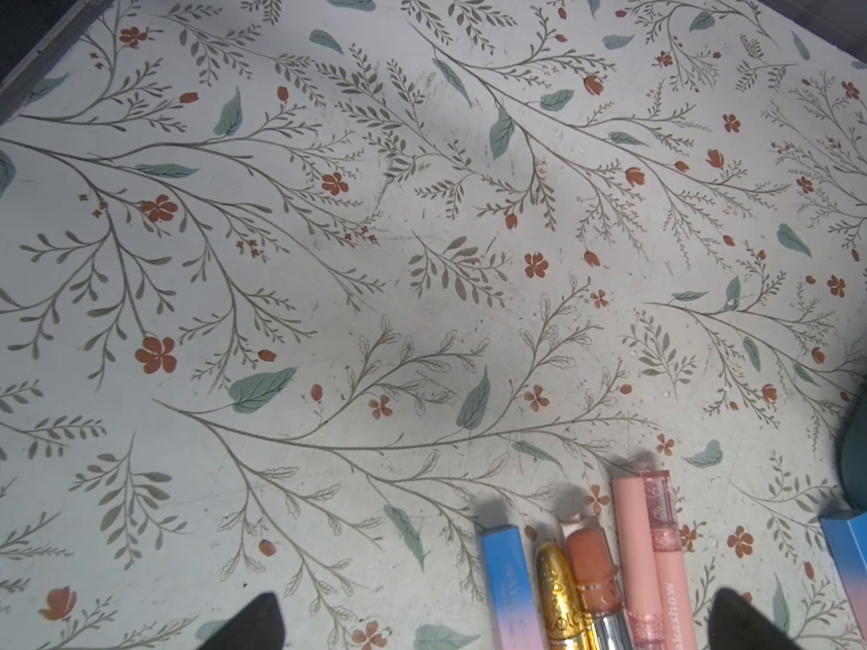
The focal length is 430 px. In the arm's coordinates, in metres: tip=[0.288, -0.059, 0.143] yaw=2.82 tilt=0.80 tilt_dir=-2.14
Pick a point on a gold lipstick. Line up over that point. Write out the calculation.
Gold lipstick: pixel (558, 591)
Going straight down, the gripper lands at: (430, 555)
Error right in the image ≈ 0.061 m
Error up in the image ≈ -0.015 m
Image right, in the arm's axes = (cos(yaw), sin(yaw)) = (cos(2.82), sin(2.82)) = (-0.949, 0.316)
Image up, in the arm's axes = (-sin(yaw), cos(yaw)) = (-0.316, -0.949)
Move = error right × image right + error up × image up = 0.061 × (-0.949, 0.316) + (-0.015) × (-0.316, -0.949) = (-0.053, 0.034) m
Goal = tip + move = (0.288, -0.059) + (-0.053, 0.034) = (0.235, -0.025) m
Length of the move = √((-0.053)² + 0.034²) = 0.063 m
Lined up before moving (within 0.02 m)? 0.063 ≥ 0.02, so no
